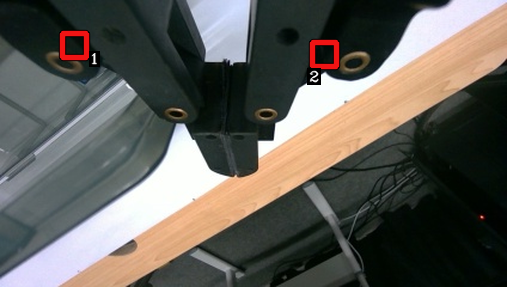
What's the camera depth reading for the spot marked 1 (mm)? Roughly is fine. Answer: 54
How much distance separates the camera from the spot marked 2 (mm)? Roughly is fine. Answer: 61
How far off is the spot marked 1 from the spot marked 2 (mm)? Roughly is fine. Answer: 55
